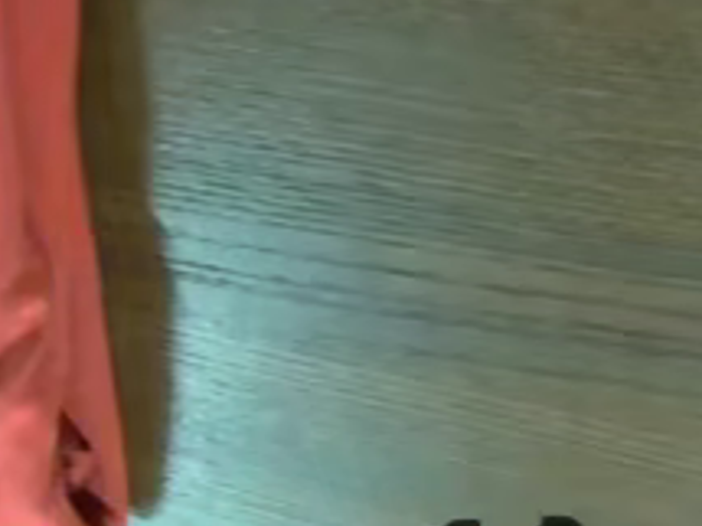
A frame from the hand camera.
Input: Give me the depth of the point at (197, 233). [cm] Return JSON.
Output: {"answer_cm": 26.9}
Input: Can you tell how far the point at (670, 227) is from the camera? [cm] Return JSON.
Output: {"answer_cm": 22.0}
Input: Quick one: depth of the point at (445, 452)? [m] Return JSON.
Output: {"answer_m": 0.271}
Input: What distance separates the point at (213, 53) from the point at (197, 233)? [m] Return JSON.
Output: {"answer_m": 0.047}
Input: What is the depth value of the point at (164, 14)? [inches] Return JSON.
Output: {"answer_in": 9.6}
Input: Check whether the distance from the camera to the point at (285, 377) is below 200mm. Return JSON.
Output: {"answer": false}
